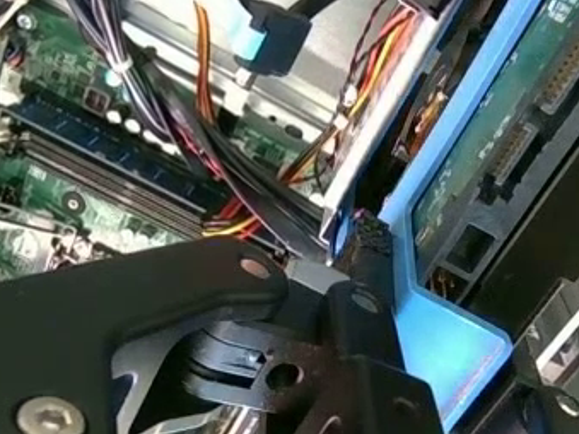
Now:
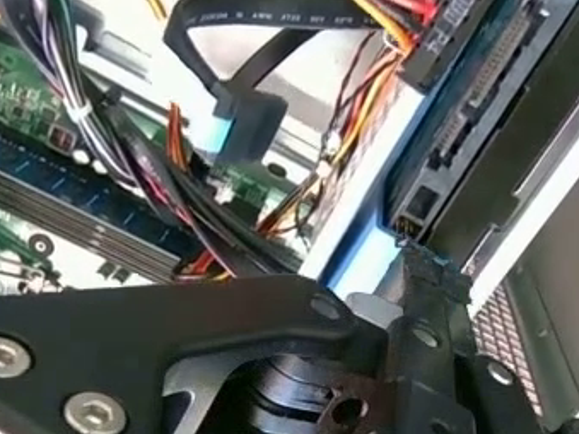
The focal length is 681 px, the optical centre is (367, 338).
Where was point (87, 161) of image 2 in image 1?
[120, 121]
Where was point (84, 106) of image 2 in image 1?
[126, 61]
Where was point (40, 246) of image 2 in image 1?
[72, 204]
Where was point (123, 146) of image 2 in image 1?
[159, 99]
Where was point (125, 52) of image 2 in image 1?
[155, 20]
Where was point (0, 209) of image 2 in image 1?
[37, 167]
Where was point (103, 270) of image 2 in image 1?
[131, 226]
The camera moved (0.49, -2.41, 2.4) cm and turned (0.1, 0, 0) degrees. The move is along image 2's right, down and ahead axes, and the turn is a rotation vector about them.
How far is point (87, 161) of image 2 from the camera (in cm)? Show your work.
Same point in image 1: (120, 121)
Lens distortion: small
Corrected for the turn = (120, 121) rotated by (-0.1, 0, 0) degrees = (120, 122)
Disparity in y = 122 - 161 = -39 px
Pixels from centre = 122 - 338 = -216 px
Depth = (focal length * move down - pixels from centre * move ahead) / disparity = (681 * (-2.41) - (-216) * 2.4) / (-39) = (-1641.21 - (-518.4)) / (-39) = -1122.81 / (-39) = 28.8 cm
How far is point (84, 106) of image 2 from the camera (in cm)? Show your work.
Same point in image 1: (126, 61)
Lens distortion: small
Corrected for the turn = (126, 61) rotated by (-0.1, 0, 0) degrees = (126, 62)
Disparity in y = 62 - 106 = -44 px
Pixels from centre = 62 - 338 = -276 px
Depth = (focal length * move down - pixels from centre * move ahead) / disparity = (681 * (-2.41) - (-276) * 2.4) / (-44) = (-1641.21 - (-662.4)) / (-44) = -978.81 / (-44) = 22.2 cm
